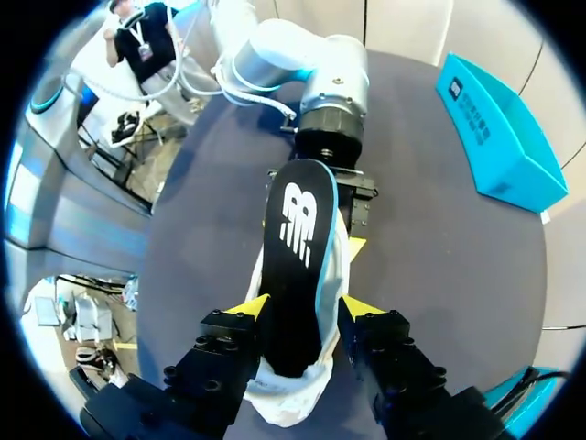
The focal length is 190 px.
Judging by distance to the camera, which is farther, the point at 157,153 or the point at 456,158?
the point at 157,153

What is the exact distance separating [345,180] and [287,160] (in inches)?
5.22

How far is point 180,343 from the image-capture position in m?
0.23

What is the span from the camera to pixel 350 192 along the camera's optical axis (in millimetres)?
223

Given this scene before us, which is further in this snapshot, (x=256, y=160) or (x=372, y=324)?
(x=256, y=160)

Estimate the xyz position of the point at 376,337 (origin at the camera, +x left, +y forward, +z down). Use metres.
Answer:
(-0.032, 0.073, 0.051)

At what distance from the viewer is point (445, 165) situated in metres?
0.28

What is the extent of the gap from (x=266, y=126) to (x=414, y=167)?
0.933 ft

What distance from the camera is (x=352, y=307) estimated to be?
0.10m

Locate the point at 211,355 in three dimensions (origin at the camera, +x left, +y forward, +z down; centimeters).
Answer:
(4.0, 6.2, 5.6)

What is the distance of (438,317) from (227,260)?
0.32 meters

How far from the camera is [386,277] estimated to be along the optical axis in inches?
9.33

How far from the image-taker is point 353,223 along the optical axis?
21.5cm

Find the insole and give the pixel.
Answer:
(298, 247)

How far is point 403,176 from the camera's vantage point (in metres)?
0.28

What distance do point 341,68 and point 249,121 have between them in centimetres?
22.7

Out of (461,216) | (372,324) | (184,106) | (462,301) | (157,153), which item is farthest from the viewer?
(157,153)

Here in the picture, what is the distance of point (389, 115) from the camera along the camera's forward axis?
32.4 centimetres
